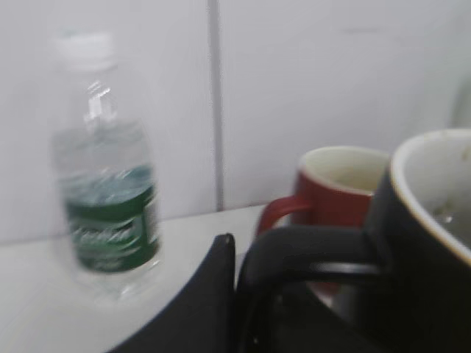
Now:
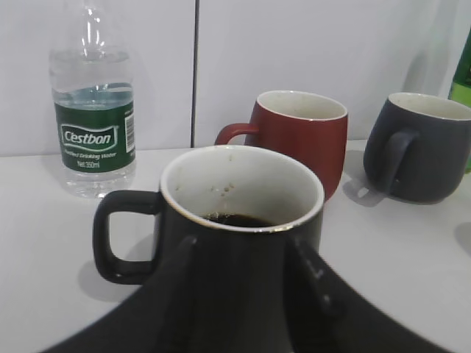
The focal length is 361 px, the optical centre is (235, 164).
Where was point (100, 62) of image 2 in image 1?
[113, 144]
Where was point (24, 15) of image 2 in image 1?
[22, 89]
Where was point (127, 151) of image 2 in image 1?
[150, 242]
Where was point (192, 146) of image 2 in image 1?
[221, 209]
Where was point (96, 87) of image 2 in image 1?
[110, 174]
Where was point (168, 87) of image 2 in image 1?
[192, 148]
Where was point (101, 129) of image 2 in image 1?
[120, 224]
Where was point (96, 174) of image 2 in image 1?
[118, 273]
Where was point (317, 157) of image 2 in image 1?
hidden
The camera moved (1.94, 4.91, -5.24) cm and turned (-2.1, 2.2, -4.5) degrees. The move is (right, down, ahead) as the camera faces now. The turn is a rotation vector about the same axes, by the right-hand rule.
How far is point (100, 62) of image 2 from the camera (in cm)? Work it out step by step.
Same point in image 1: (113, 144)
Lens distortion: small
Without the rotation = (113, 144) rotated by (2.1, -2.2, 4.5) degrees = (99, 120)
Disparity in y = 120 - 62 = 58 px
Pixels from centre = 120 - 164 = -44 px
Depth = (focal length * move down - pixels from centre * move ahead) / disparity = (361 * 4.91 - (-44) * (-5.24)) / 58 = (1772.51 - 230.56) / 58 = 1541.95 / 58 = 26.6 cm
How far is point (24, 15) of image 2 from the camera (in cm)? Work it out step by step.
Same point in image 1: (22, 89)
Lens distortion: small
Without the rotation = (22, 89) rotated by (2.1, -2.2, 4.5) degrees = (8, 55)
Disparity in y = 55 - 15 = 40 px
Pixels from centre = 55 - 164 = -109 px
Depth = (focal length * move down - pixels from centre * move ahead) / disparity = (361 * 4.91 - (-109) * (-5.24)) / 40 = (1772.51 - 571.16) / 40 = 1201.35 / 40 = 30.0 cm
